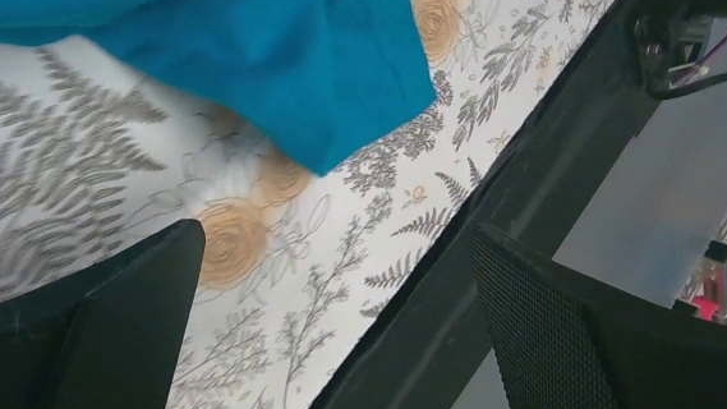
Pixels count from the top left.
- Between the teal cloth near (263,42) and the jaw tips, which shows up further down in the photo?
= the jaw tips
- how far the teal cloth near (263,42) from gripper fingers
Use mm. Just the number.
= 66
